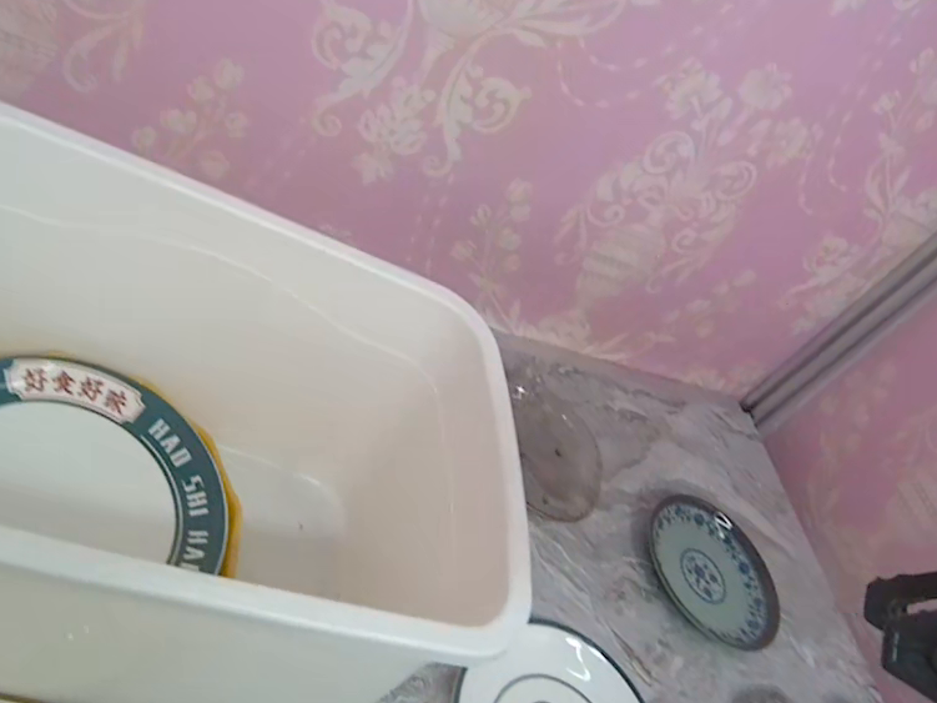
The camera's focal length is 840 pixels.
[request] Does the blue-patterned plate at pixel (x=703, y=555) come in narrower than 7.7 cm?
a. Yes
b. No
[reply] b
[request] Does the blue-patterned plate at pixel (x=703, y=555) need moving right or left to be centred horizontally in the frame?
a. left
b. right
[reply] a
